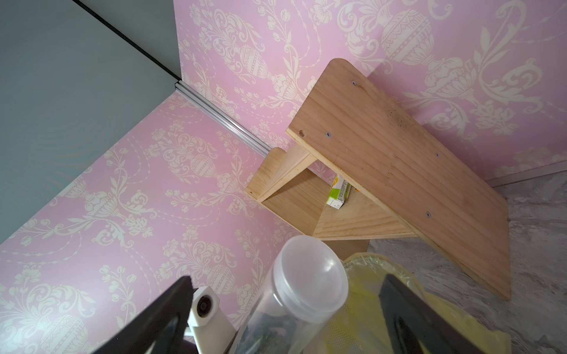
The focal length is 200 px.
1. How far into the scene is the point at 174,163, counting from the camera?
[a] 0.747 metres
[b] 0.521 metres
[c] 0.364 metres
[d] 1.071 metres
a
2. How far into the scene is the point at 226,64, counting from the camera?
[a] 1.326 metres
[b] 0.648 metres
b
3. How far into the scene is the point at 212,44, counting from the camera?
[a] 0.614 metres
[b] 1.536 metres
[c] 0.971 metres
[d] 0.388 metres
a
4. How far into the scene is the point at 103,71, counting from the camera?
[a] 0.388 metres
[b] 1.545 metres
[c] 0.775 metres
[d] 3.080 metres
c
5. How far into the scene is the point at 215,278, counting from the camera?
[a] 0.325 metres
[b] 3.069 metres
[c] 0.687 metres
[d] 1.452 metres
c
